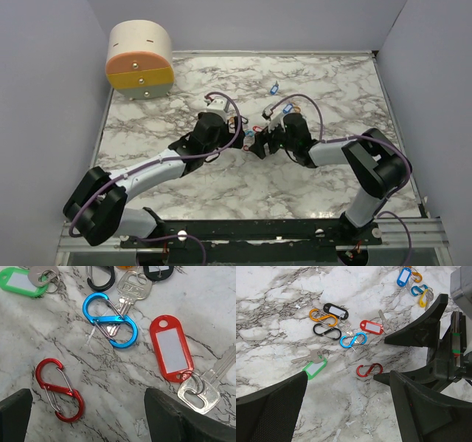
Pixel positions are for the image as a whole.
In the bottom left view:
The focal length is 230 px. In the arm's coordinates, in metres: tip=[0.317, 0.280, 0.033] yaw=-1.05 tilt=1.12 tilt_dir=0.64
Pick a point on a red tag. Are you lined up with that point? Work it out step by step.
Red tag: at (172, 347)
Going straight down, the gripper lands at: (93, 395)
Offset right in the image ≈ 0.055 m
Offset up in the image ≈ 0.030 m
Image right, in the arm's axes = (cos(yaw), sin(yaw)) = (cos(-1.05), sin(-1.05)) = (0.498, -0.867)
Image up, in the arm's axes = (-sin(yaw), cos(yaw)) = (0.867, 0.498)
Move = offset right × image right + offset up × image up = 0.055 × (0.498, -0.867) + 0.030 × (0.867, 0.498) = (0.053, -0.033) m
Target = tip + move = (0.317, 0.280) + (0.053, -0.033) = (0.370, 0.247) m
Distance to move = √(0.053² + (-0.033)²) = 0.062 m
Lined up (within 0.02 m)? 0.062 ≥ 0.02, so no
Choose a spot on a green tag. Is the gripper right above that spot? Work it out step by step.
Green tag: at (20, 282)
Going straight down, the gripper lands at: (93, 395)
Offset right in the image ≈ -0.063 m
Offset up in the image ≈ 0.096 m
Image right, in the arm's axes = (cos(yaw), sin(yaw)) = (cos(-1.05), sin(-1.05)) = (0.498, -0.867)
Image up, in the arm's axes = (-sin(yaw), cos(yaw)) = (0.867, 0.498)
Move = offset right × image right + offset up × image up = -0.063 × (0.498, -0.867) + 0.096 × (0.867, 0.498) = (0.052, 0.102) m
Target = tip + move = (0.317, 0.280) + (0.052, 0.102) = (0.369, 0.382) m
Distance to move = √(0.052² + 0.102²) = 0.114 m
Lined up (within 0.02 m)? 0.114 ≥ 0.02, so no
